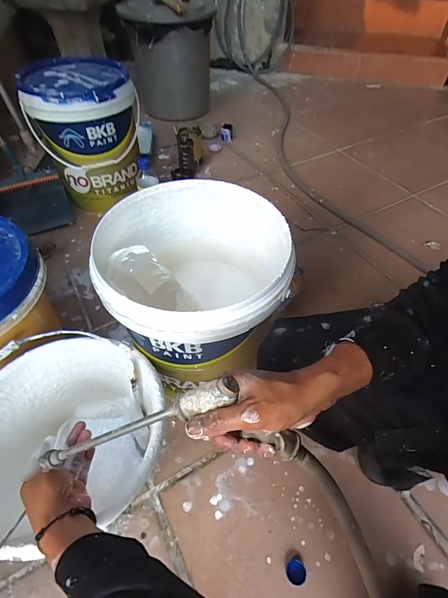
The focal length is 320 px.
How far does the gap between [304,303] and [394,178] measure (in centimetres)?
71.3

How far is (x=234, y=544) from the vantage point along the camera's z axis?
21.09 inches

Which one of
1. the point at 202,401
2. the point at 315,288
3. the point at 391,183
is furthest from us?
the point at 391,183

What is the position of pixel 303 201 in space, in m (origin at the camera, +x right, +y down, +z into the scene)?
(0.272, -0.332, 1.087)

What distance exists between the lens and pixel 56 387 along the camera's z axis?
1.902ft

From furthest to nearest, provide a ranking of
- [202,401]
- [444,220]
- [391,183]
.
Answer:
[391,183]
[444,220]
[202,401]

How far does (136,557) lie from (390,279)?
2.854 ft

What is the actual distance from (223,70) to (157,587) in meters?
2.19

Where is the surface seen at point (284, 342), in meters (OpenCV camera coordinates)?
(0.080, 0.057, 0.421)

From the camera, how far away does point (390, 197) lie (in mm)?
1119

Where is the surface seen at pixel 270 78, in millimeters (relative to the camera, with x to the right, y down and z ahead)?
(261, -1221, 1762)

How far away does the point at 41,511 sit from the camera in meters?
0.35

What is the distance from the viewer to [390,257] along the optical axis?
95.5cm

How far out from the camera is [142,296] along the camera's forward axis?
1.849 ft

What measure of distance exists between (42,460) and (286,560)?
1.403ft

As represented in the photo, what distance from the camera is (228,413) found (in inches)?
11.72

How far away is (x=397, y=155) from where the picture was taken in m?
1.25

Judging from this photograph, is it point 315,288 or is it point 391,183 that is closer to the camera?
point 315,288

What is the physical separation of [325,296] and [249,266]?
0.32 metres

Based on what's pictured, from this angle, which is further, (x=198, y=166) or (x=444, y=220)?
(x=198, y=166)

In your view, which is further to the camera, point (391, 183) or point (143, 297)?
point (391, 183)

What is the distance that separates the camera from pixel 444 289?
1.178 ft

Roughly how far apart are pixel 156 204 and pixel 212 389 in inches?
15.61
